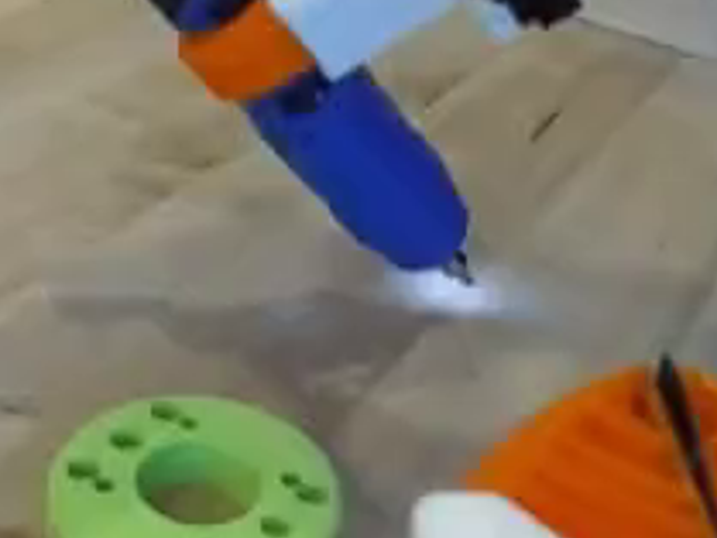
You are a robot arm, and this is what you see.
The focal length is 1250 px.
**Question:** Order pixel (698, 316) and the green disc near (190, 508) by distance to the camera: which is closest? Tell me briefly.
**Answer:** The green disc near (190, 508) is closer to the camera.

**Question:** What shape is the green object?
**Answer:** It is a flat round ring with a hole in the middle.

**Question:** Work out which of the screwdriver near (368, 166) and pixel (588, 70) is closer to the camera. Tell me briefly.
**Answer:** I'd say the screwdriver near (368, 166).

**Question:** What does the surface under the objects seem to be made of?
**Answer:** It seems to be made of wood.

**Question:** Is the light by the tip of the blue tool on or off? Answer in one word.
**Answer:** On

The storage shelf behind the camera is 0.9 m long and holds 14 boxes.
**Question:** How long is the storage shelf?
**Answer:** The storage shelf is 0.9 m long.

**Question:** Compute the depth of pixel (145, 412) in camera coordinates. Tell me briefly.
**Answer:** The depth is 39.2 centimetres.

